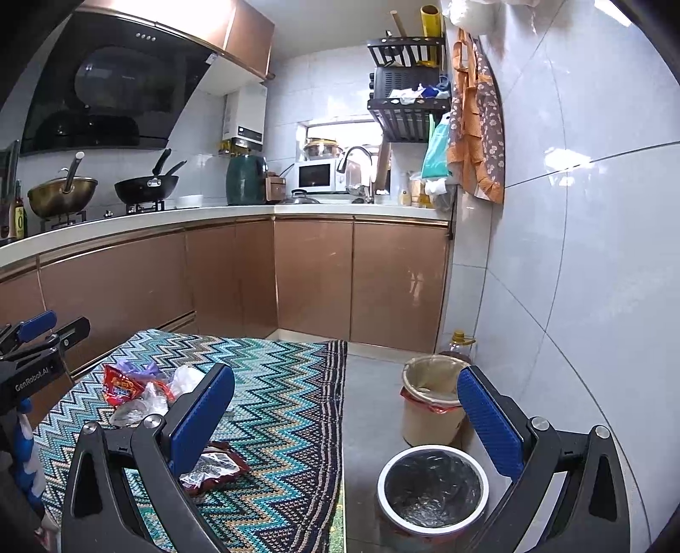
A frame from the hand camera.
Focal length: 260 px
Camera-to-spot at pixel (x=485, y=193) range?
Along the camera's viewing axis, the spot at pixel (x=485, y=193) is 75.1 cm out.

Is the spot at pixel (x=212, y=306) or is the spot at pixel (x=381, y=448) the farther one from the camera?
Of the spot at pixel (x=212, y=306) and the spot at pixel (x=381, y=448), the more remote from the camera is the spot at pixel (x=212, y=306).

what is distance of the spot at pixel (x=343, y=325) to the camera
The camera sees the spot at pixel (x=343, y=325) at a depth of 140.1 cm.

I want to know how far the spot at pixel (x=192, y=88) is from the camera.
From the viewpoint of this photo, the spot at pixel (x=192, y=88) is 84.9 cm away.

hey which is further back, the spot at pixel (x=471, y=379) or the spot at pixel (x=342, y=319)
Out of the spot at pixel (x=471, y=379) and the spot at pixel (x=342, y=319), the one further from the camera is the spot at pixel (x=342, y=319).

Kindly provide the distance between the spot at pixel (x=381, y=448) and the spot at pixel (x=343, y=325).
Straight-line distance, the spot at pixel (x=381, y=448) to the spot at pixel (x=343, y=325): 71.2 cm.

